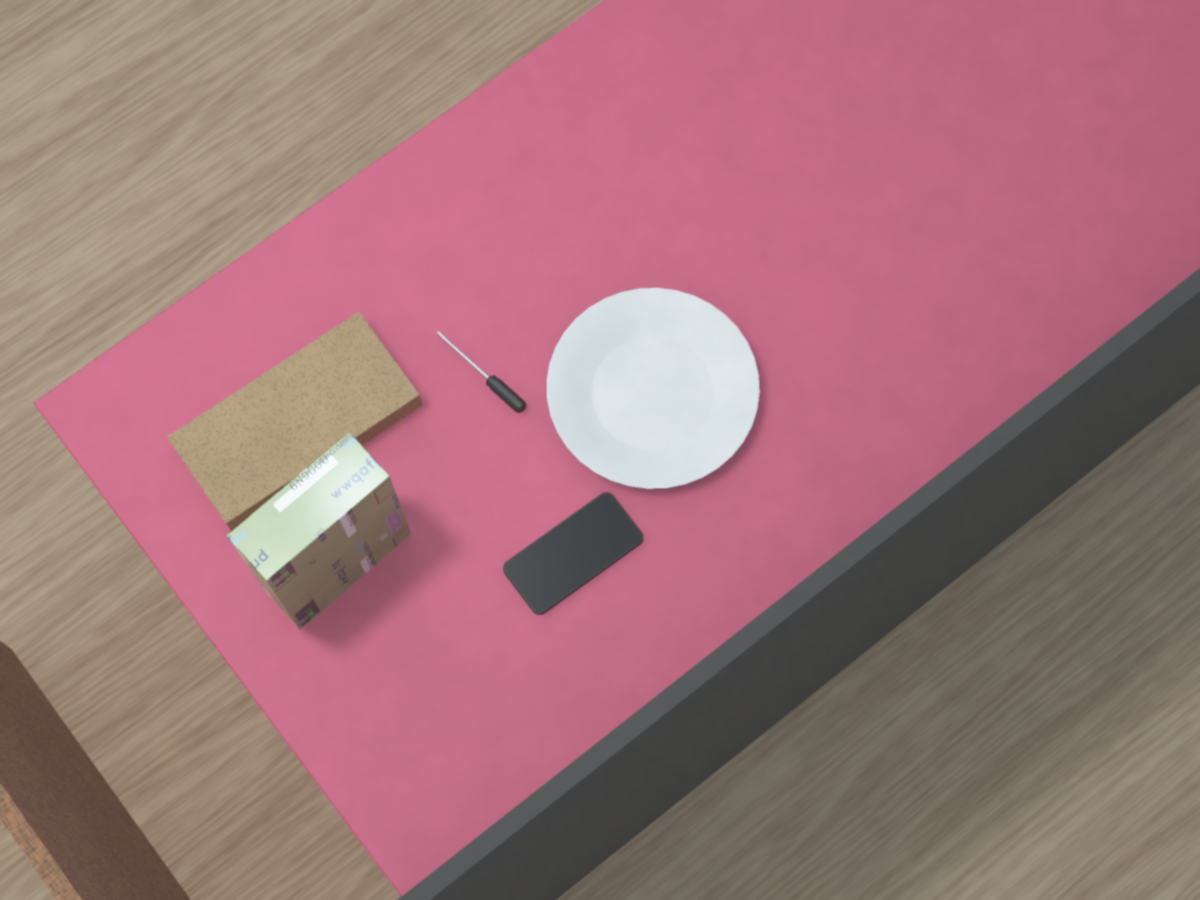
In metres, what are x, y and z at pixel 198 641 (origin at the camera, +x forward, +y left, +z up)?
(2.931, 0.573, -0.273)

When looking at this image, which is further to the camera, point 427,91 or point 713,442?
point 427,91

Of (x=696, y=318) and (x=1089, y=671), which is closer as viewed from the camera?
(x=696, y=318)

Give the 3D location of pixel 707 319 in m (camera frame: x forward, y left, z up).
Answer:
(2.347, -0.123, 0.149)

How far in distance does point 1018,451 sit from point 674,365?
0.397m

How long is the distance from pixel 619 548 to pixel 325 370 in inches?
15.26

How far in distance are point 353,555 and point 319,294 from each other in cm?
35.3

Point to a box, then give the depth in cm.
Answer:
(294, 418), 229.6 cm

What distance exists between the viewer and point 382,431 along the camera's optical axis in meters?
2.326

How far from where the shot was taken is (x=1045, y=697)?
289.2 centimetres

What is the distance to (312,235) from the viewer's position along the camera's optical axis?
2.404m

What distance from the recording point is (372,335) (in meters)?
2.325

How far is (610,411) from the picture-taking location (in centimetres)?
232.9

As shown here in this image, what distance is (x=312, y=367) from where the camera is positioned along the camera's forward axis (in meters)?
2.314

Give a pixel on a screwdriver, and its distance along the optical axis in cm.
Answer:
[494, 383], 232.9 cm

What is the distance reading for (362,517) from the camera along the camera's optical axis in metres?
2.118

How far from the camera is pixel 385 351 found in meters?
2.319

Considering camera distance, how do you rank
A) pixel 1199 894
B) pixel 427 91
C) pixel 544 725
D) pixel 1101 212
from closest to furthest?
pixel 544 725 → pixel 1101 212 → pixel 1199 894 → pixel 427 91

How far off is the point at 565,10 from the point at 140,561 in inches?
42.60
